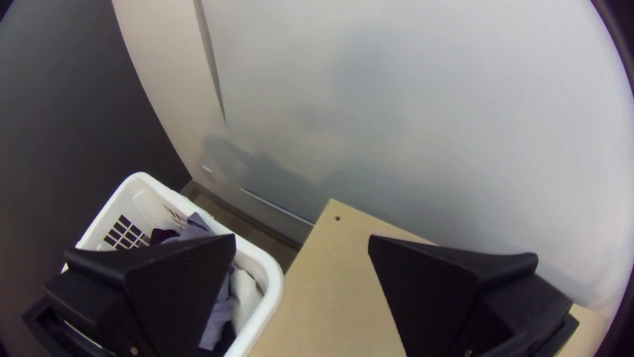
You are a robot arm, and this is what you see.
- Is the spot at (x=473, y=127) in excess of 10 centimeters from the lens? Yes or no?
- yes
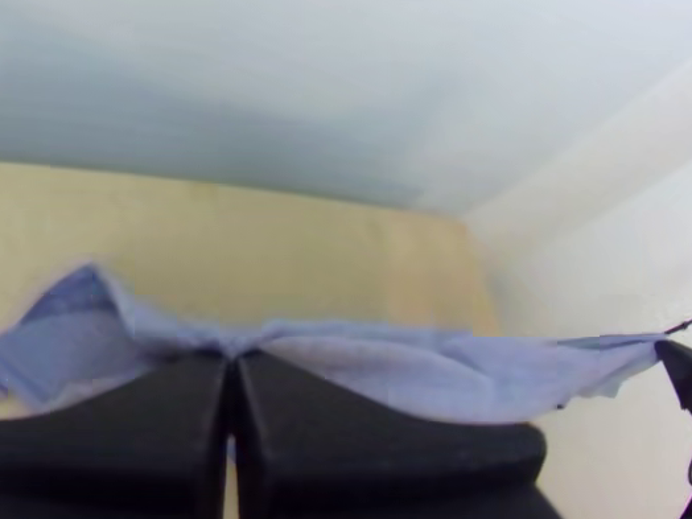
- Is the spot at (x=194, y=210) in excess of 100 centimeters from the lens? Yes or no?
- no
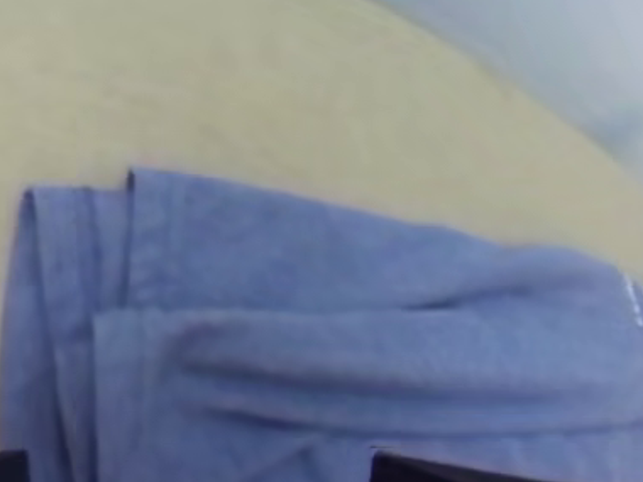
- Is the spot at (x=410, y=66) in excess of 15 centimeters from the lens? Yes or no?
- yes
